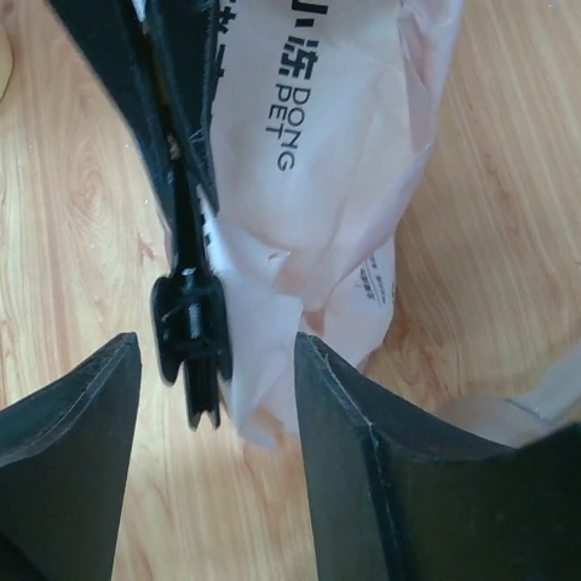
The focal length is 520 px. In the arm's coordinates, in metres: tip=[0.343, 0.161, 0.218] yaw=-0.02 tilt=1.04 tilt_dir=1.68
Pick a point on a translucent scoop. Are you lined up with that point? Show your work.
Translucent scoop: at (510, 420)
Where the gripper would land, going straight down: (211, 352)
Gap right in the picture ≈ 0.125 m
Gap up in the picture ≈ -0.033 m
Picture right, in the arm's axes = (cos(yaw), sin(yaw)) = (cos(-0.02), sin(-0.02)) = (1.000, -0.020)
Picture up, in the arm's axes = (-sin(yaw), cos(yaw)) = (0.020, 1.000)
Move = gap right * picture right + gap up * picture up = 0.125 * (1.000, -0.020) + (-0.033) * (0.020, 1.000) = (0.124, -0.036) m
New position = tip + move = (0.343, 0.161) + (0.124, -0.036) = (0.467, 0.125) m
Distance to move = sqrt(0.124^2 + (-0.036)^2) = 0.129 m
Lined up (within 0.02 m)? 0.129 >= 0.02, so no
